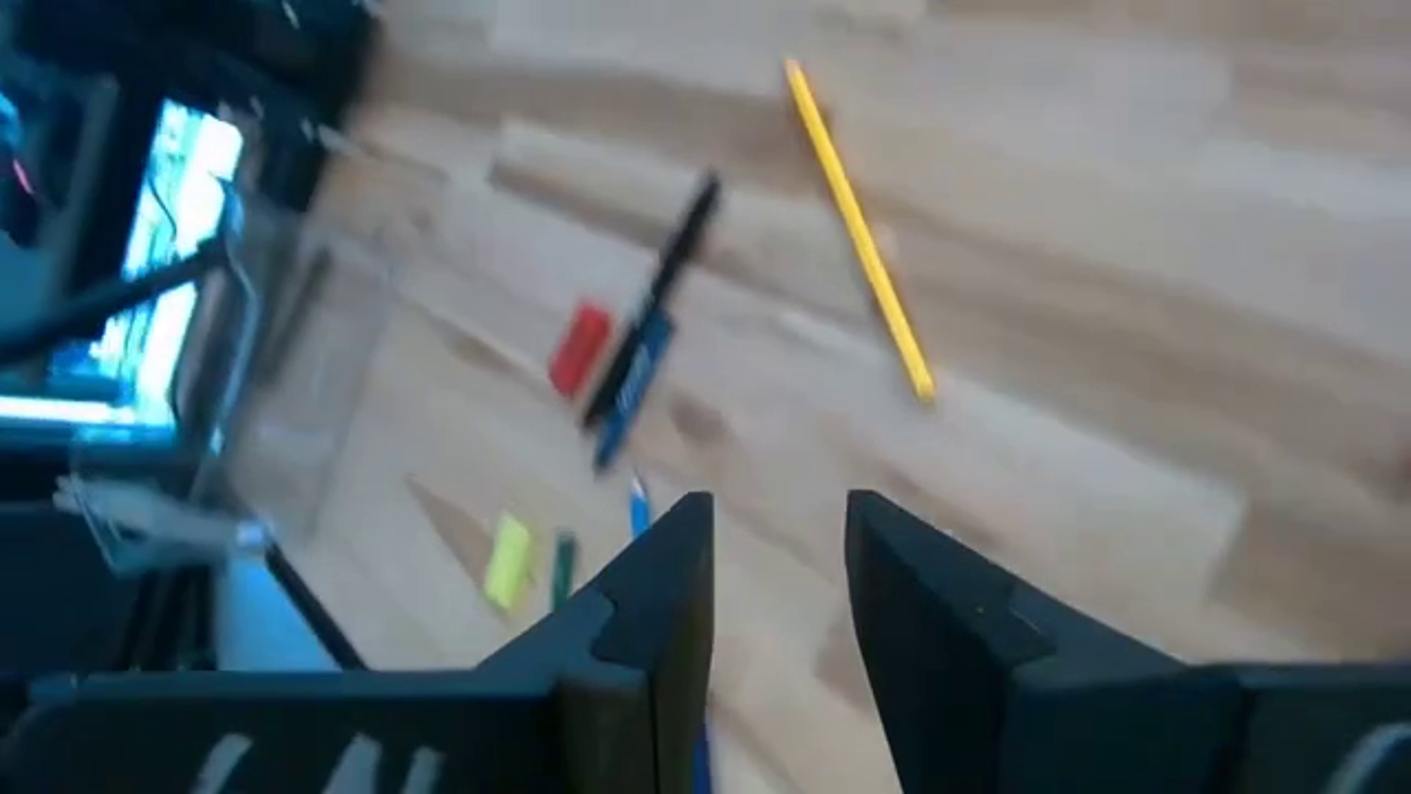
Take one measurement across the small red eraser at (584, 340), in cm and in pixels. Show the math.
Physical span ≈ 5.3 cm
Edge pixels: (561, 393), (601, 304)
Apparent span = √((601 − 561)² + (393 − 304)²) = 98 px
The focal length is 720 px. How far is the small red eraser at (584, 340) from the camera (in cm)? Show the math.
Distance from the camera = focal length × physical span ÷ apparent span = 720 × 5.3 ÷ 98 = 38.9 cm
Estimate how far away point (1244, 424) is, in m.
0.220
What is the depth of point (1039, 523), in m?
0.250
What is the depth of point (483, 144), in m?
0.465
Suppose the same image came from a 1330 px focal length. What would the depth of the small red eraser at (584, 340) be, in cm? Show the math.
Distance from the camera = focal length × physical span ÷ apparent span = 1330 × 5.3 ÷ 98 = 71.9 cm
